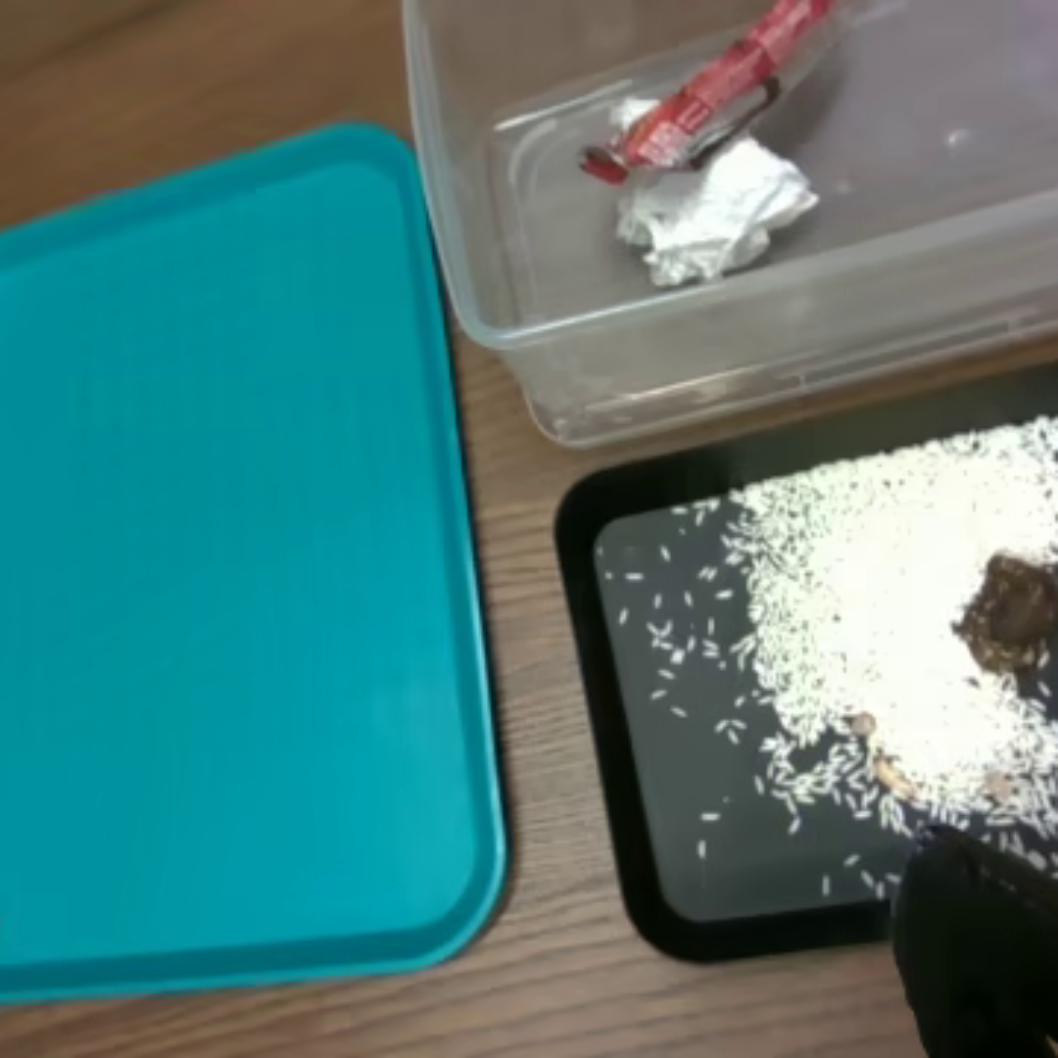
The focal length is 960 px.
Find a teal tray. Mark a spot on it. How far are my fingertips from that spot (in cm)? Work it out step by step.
Where the fingertips would meet: at (432, 875), depth ≈ 9.5 cm
Teal tray: at (204, 733), depth ≈ 44.6 cm
Ahead = object depth - fingertip depth = 44.6 - 9.5 = 35.1 cm
Right of the fingertips ≈ -10.8 cm
Down from the fingertips ≈ 6.3 cm
Straight-line distance = √(ahead² + right² + down²) = √(35.1² + (-10.8)² + 6.3²) = 37.3 cm
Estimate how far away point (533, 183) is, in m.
0.473
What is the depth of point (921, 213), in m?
0.412
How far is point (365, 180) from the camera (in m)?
0.507
